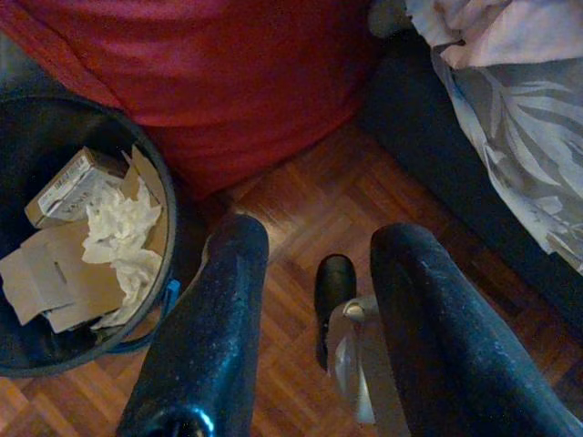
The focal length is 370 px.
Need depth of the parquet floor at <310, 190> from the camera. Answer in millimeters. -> Approximately 660 mm.
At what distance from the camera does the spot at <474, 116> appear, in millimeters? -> 415 mm.
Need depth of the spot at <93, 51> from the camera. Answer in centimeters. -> Approximately 29.1 cm.
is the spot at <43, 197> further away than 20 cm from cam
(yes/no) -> yes
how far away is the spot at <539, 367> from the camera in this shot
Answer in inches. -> The depth is 24.5 in.
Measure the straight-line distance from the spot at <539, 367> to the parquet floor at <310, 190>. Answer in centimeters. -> It's about 50.3 cm.
